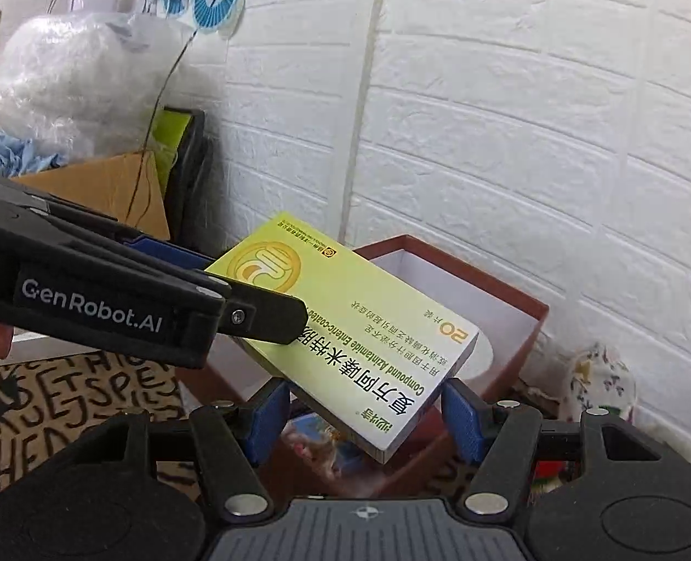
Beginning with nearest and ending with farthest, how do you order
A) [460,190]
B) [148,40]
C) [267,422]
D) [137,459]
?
1. [137,459]
2. [267,422]
3. [460,190]
4. [148,40]

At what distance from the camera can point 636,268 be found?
324mm

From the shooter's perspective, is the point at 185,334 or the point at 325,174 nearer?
the point at 185,334

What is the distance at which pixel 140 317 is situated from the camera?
3.76 inches

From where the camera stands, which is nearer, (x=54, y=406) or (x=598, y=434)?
(x=598, y=434)

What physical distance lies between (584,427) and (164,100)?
0.848 meters

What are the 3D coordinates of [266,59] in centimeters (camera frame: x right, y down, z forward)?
(-13.8, -37.6, 62.0)

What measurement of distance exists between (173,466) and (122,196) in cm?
49.9

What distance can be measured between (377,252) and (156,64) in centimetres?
56.3

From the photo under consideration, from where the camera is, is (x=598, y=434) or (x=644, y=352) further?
(x=644, y=352)

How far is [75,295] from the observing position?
0.083m

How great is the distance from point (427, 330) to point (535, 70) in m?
0.343

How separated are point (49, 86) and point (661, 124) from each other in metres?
0.836

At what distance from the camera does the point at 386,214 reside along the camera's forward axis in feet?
1.746

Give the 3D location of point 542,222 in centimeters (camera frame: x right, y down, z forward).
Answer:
(20.2, -6.1, 38.7)

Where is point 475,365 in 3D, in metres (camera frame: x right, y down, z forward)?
(0.125, 0.083, 0.377)

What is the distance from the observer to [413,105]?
1.497 ft

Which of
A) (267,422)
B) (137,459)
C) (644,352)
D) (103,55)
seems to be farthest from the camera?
(103,55)

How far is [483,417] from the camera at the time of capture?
0.097 m

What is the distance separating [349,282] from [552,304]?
1.063ft

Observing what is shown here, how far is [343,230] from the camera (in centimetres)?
59.0

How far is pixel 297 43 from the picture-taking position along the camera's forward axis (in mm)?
559

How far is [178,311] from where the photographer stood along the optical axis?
0.102 metres
